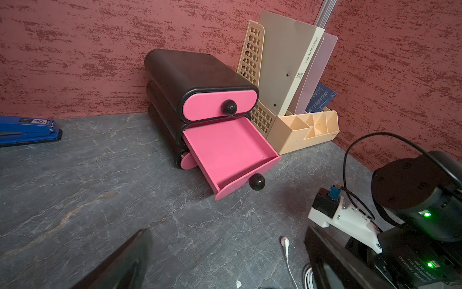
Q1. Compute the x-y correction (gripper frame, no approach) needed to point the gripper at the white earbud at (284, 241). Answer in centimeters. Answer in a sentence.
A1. To line the gripper up with the white earbud at (284, 241) in its own frame, it should move 10.3 centimeters right and 20.0 centimeters down.

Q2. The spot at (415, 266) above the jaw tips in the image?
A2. No.

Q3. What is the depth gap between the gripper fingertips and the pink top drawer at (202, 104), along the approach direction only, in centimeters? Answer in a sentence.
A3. In the pointing direction, the distance still to close between the jaws and the pink top drawer at (202, 104) is 22.7 centimeters.

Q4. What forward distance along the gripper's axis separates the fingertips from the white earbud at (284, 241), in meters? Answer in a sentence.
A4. Measured along the approach axis, the fingertips are short of the white earbud at (284, 241) by 0.129 meters.

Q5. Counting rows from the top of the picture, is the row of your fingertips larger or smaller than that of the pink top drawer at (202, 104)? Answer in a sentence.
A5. The row number is larger for the fingertips.

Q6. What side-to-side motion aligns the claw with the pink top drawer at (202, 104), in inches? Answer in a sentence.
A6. I need to move sideways to line up with the pink top drawer at (202, 104), and the move is 1.9 inches left.

